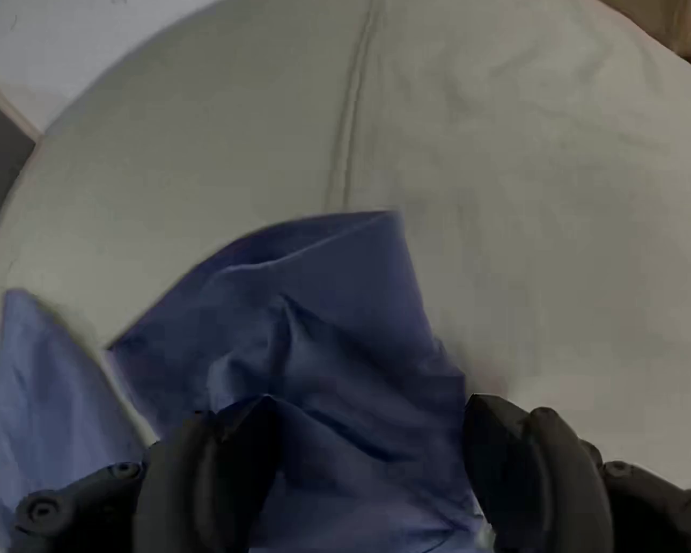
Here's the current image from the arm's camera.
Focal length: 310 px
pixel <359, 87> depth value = 15.9 cm
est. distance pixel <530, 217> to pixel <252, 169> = 13.6 cm
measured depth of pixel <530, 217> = 10.5 cm
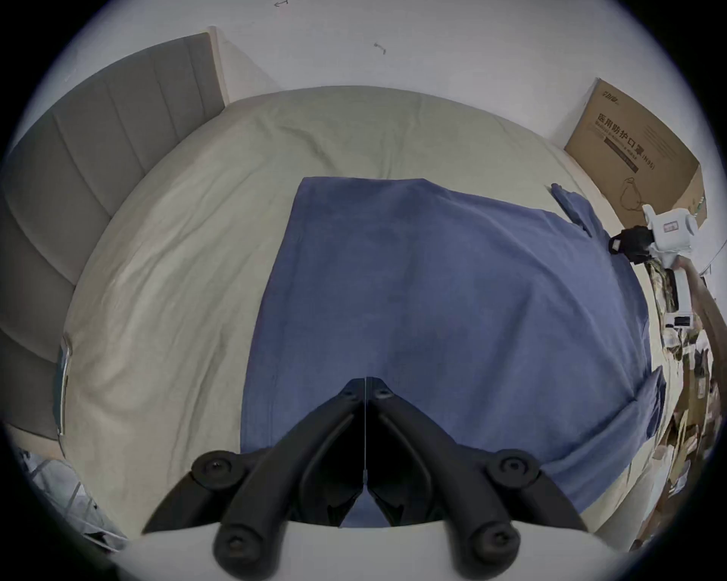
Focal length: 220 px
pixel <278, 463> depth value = 4.7 cm
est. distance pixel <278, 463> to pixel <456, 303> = 15.7 cm
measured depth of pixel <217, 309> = 14.9 cm
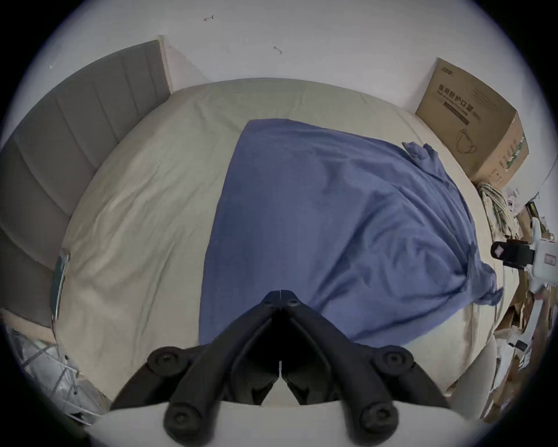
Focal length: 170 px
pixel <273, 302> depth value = 9.3 cm
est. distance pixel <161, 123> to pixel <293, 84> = 55.9 cm
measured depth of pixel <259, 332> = 6.9 cm
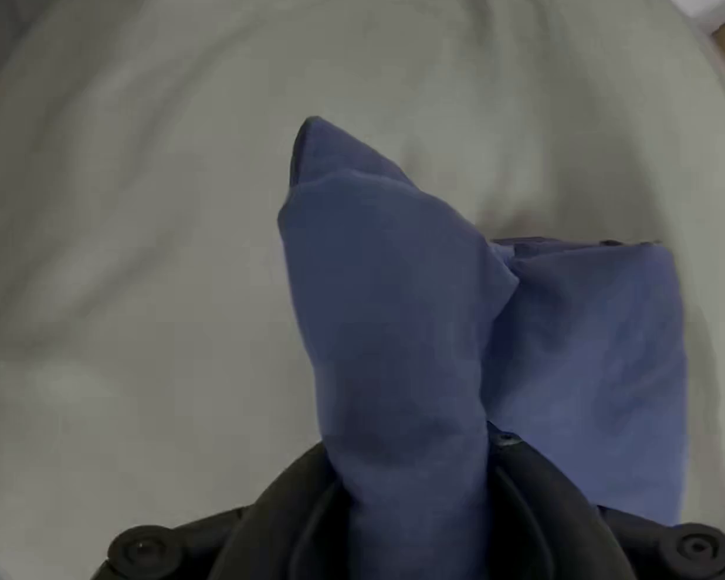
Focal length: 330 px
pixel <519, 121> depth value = 17.3 cm
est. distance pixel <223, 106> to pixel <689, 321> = 33.6 cm
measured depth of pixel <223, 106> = 15.5 cm
